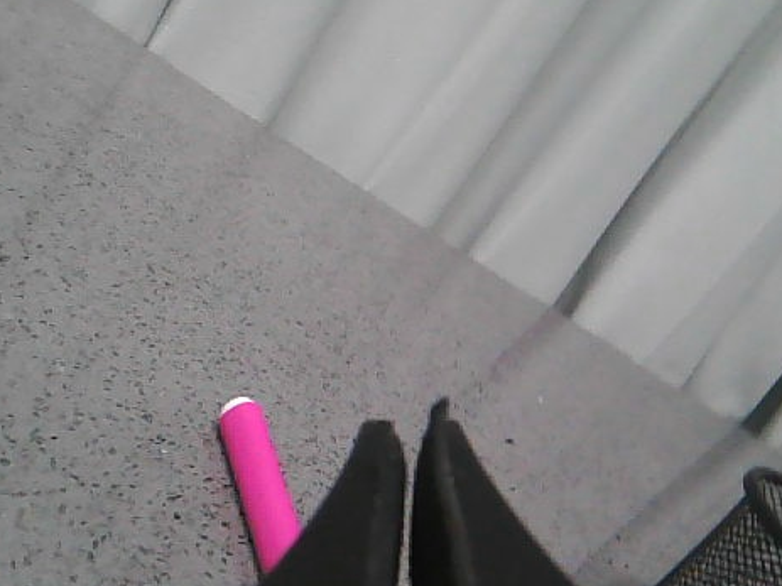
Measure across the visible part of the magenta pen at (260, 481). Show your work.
True size ~ 1.5 cm
Edge pixels: (237, 489), (282, 475)
Size in the image = sqrt((282 - 237)**2 + (489 - 475)**2) = 47 px
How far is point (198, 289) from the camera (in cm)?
38.0
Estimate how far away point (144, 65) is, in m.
0.581
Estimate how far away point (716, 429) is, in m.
0.722
